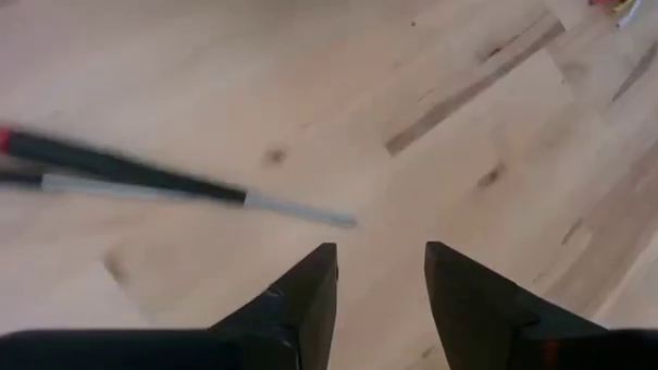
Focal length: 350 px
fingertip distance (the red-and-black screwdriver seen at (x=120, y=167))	140 mm
